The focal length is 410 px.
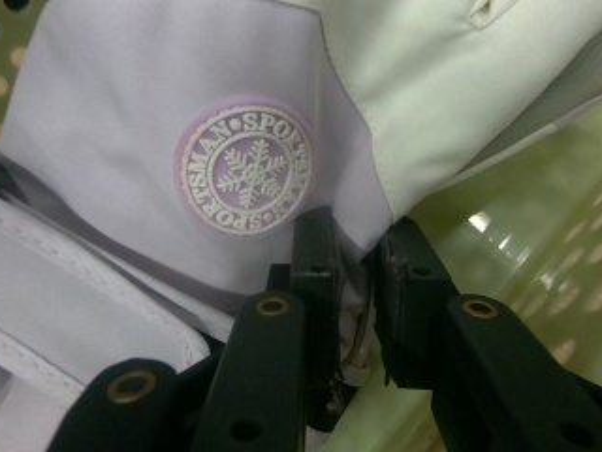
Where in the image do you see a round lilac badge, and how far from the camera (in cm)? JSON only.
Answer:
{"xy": [245, 166], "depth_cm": 8.6}

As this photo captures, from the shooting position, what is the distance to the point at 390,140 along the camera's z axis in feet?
0.290

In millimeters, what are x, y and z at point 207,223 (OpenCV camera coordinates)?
(-20, -1, 89)

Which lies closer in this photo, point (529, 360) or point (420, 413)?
point (529, 360)

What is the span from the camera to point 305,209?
93 millimetres

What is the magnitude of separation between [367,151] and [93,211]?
61 millimetres

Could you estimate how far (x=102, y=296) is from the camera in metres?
0.086

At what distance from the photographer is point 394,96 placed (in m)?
0.086

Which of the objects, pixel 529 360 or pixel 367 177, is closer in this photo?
pixel 529 360

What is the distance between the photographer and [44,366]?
8.3 cm

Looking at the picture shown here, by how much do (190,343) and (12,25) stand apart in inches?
5.72

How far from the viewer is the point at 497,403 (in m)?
0.051

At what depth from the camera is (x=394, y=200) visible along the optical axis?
0.091 m

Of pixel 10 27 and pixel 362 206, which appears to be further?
pixel 10 27

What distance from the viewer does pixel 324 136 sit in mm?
89

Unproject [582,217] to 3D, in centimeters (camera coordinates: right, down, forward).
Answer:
(9.9, -0.3, 14.0)

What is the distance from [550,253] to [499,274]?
1.9 cm

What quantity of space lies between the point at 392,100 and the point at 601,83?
5.7 centimetres
